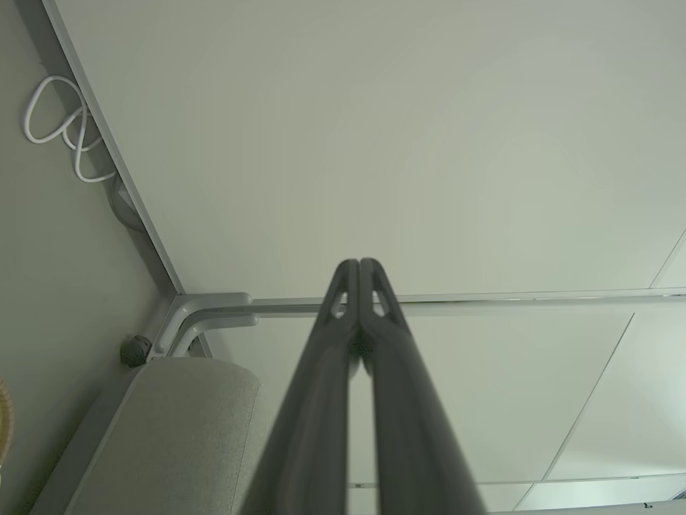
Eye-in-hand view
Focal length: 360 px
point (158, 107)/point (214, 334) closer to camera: point (158, 107)
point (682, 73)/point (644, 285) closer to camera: point (682, 73)
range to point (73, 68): 598 millimetres
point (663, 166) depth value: 629 millimetres
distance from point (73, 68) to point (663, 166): 1080 millimetres
